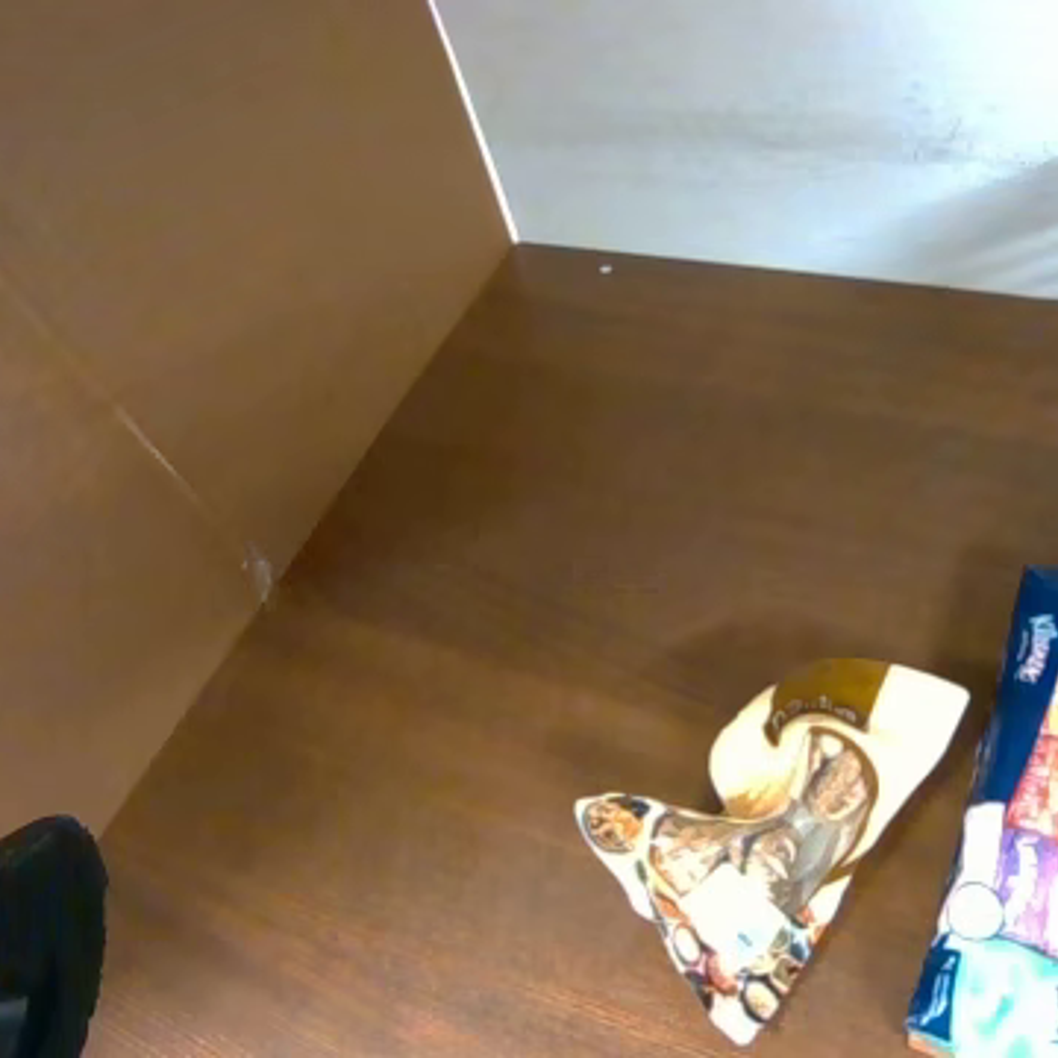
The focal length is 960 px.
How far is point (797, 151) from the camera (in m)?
0.737
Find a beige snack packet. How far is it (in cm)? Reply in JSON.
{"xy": [827, 750], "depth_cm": 52.1}
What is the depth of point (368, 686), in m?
0.654
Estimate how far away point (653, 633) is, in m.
0.638
